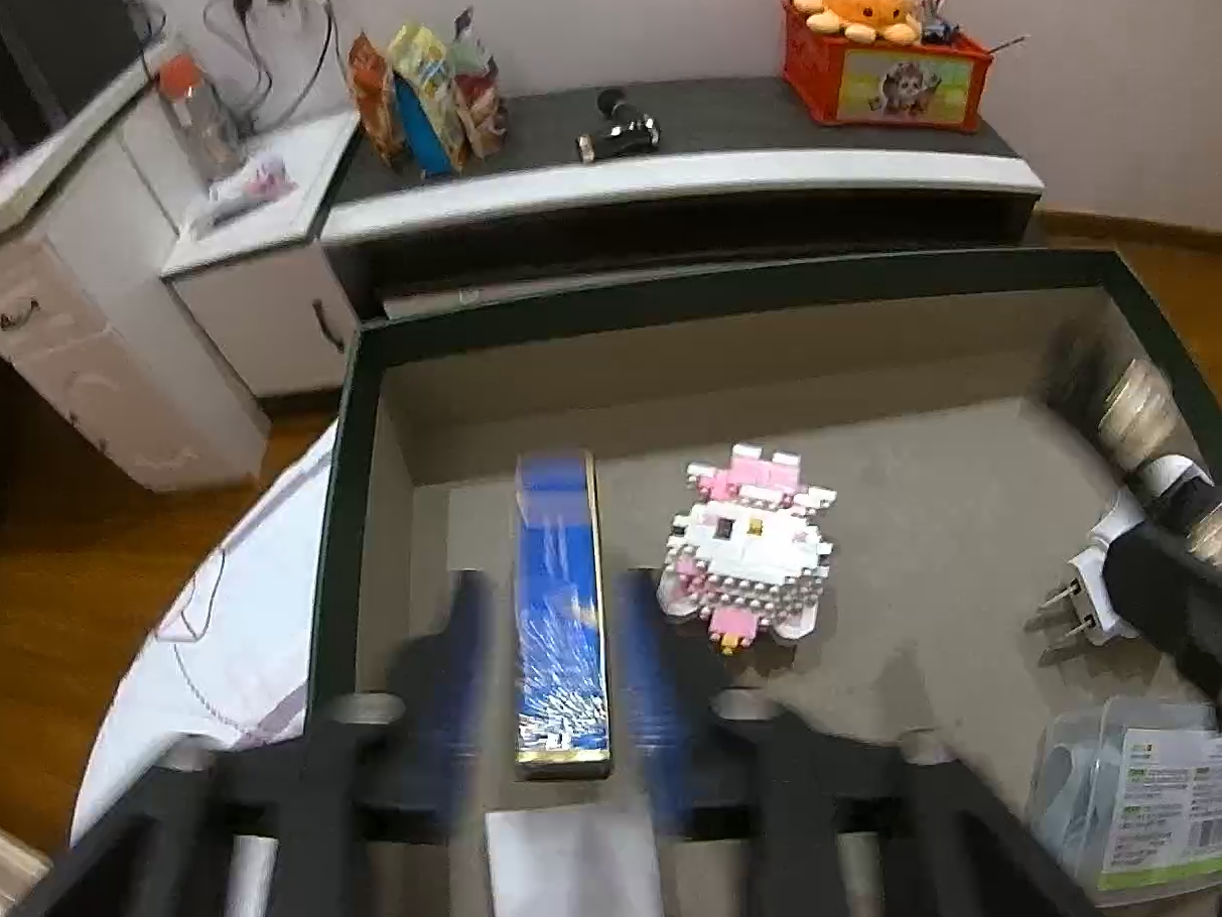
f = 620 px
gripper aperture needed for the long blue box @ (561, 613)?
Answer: Roughly 1.6 centimeters.
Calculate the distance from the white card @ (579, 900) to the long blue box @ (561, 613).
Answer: Roughly 7.5 centimeters.
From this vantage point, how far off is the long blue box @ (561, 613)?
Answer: Roughly 10.8 centimeters.
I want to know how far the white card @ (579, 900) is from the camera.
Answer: Roughly 11.2 centimeters.
